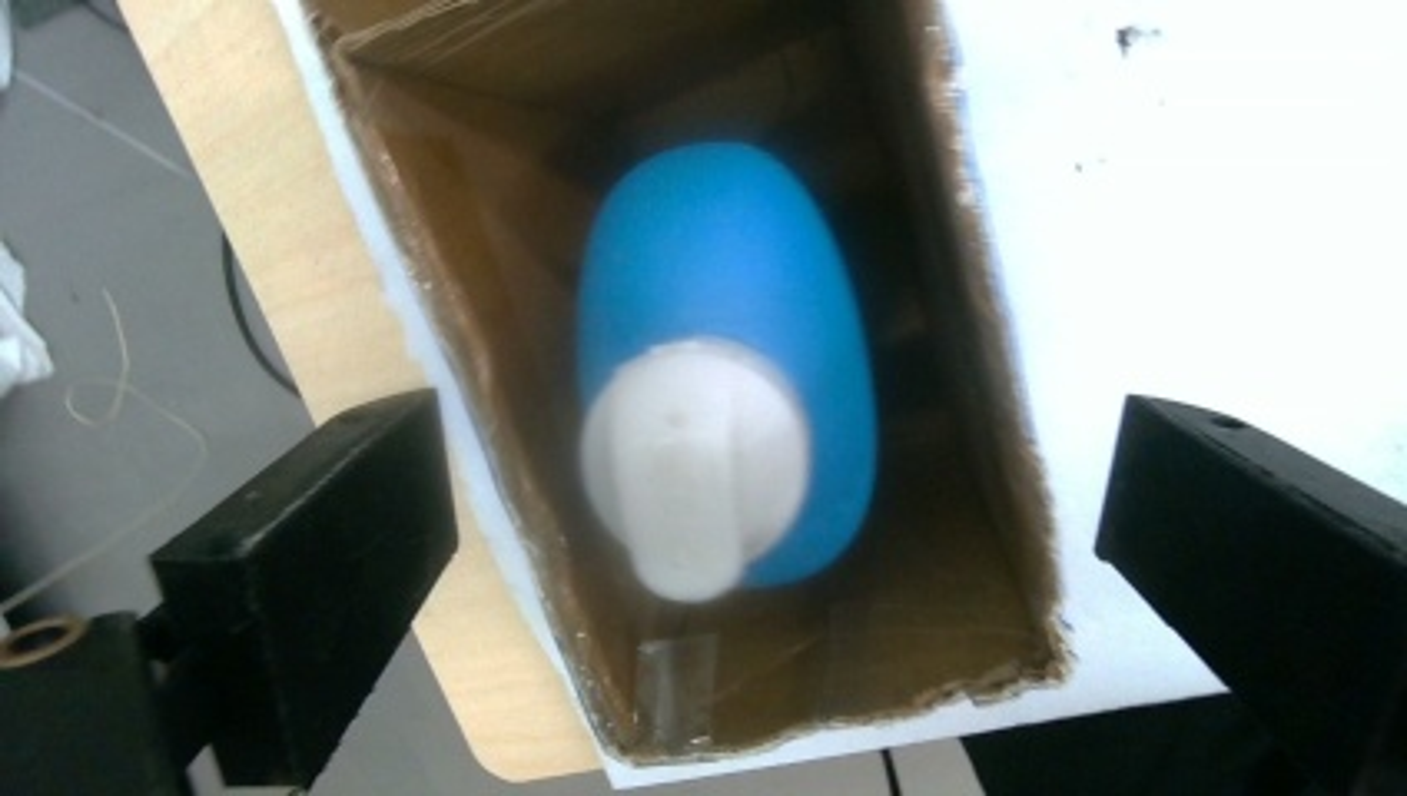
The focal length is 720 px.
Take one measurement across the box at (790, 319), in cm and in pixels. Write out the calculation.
Real span ≈ 10.0 cm
Edges: (456, 393), (990, 276)
Apparent span = √((990 − 456)² + (393 − 276)²) = 547 px
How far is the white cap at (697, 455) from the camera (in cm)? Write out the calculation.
Real span ≈ 3.2 cm
Edges: (634, 358), (760, 553)
Apparent span = √((760 − 634)² + (553 − 358)²) = 232 px
Depth = focal length × real span / apparent span = 720 × 3.2 / 232 = 9.9 cm
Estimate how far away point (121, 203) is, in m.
1.101
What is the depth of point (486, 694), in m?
0.394
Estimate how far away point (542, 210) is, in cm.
18.9
